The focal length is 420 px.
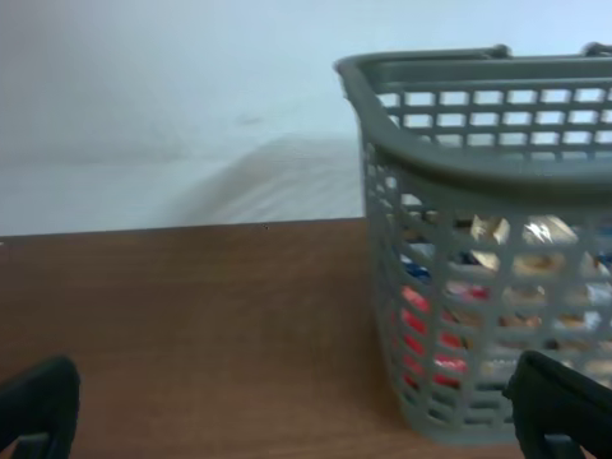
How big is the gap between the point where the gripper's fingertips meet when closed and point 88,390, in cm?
4.7

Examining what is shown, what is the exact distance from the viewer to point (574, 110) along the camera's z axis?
0.434 m

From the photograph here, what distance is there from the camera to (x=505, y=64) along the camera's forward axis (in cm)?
40.5

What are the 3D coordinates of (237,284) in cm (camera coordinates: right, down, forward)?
(-9.0, 7.3, 55.0)

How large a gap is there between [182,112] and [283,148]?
0.152 metres

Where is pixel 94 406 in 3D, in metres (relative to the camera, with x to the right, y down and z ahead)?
(-0.046, 0.039, 0.090)

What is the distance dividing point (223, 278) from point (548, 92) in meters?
0.450

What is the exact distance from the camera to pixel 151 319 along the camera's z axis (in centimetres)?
49.6

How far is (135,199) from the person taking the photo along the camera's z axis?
0.651m

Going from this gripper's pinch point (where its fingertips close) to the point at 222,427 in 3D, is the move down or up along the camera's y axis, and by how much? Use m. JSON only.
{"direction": "down", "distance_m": 0.145}

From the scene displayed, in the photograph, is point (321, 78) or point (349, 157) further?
point (349, 157)

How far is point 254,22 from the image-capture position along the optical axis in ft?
1.743

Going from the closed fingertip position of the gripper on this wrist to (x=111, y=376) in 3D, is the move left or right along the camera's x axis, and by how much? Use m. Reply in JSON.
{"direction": "left", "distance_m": 0.200}

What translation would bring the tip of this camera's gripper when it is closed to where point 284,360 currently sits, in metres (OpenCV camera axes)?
(-0.022, 0.105, 0.344)

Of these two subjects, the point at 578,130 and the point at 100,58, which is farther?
the point at 100,58

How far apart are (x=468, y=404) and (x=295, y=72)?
1.493 feet

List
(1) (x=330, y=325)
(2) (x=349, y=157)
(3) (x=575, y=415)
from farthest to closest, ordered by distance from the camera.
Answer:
1. (2) (x=349, y=157)
2. (1) (x=330, y=325)
3. (3) (x=575, y=415)

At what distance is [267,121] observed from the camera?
1.981ft

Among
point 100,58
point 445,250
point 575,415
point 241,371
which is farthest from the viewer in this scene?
point 100,58

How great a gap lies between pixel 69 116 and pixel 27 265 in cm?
22.2

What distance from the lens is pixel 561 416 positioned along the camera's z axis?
6.8 centimetres

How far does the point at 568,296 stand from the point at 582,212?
2.78 inches

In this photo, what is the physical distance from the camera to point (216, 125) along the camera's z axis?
60.1 centimetres

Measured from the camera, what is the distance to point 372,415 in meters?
0.380

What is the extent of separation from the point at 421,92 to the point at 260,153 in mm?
283

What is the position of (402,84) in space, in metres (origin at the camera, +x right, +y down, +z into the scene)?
(0.095, -0.143, 0.408)

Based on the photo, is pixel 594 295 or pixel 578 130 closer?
pixel 594 295
